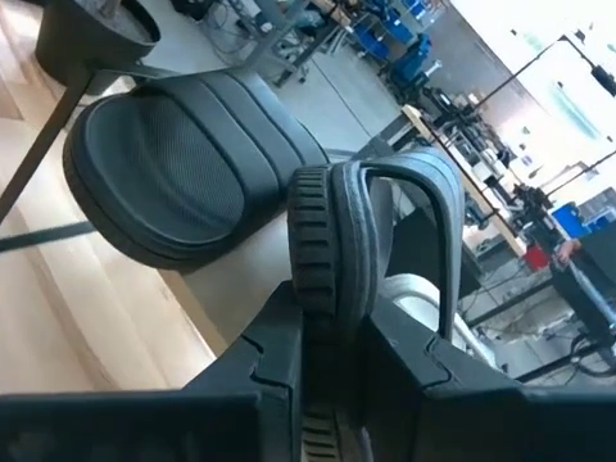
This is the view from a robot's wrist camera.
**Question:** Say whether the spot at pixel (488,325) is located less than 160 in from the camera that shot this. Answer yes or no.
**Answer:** Yes.

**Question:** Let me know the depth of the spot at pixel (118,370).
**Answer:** That's 317 mm.

